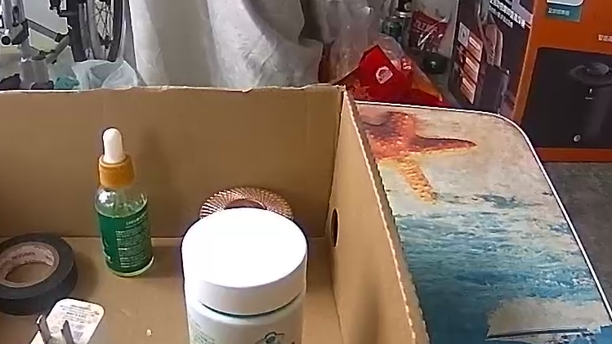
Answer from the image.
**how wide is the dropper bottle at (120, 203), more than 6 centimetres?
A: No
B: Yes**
A: No

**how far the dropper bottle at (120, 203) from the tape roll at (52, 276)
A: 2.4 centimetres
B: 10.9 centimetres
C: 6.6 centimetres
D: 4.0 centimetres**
C: 6.6 centimetres

